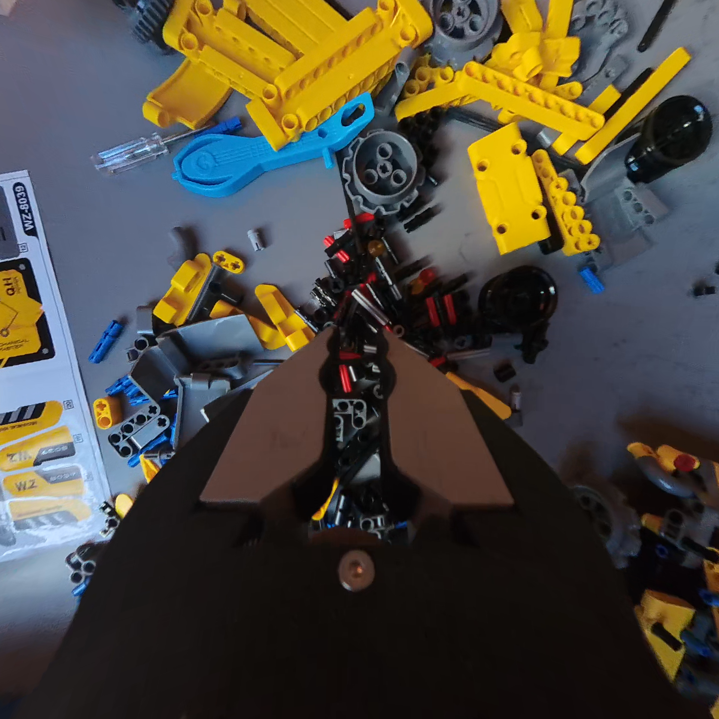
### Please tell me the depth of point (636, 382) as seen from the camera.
0.169 m

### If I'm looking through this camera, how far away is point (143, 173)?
0.152 m

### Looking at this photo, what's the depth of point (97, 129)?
0.150 m

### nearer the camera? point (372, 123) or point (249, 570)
point (249, 570)

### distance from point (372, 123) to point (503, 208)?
0.080 m

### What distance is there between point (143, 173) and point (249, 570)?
0.187 m

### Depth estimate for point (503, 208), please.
0.150 m

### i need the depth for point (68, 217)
0.152 m

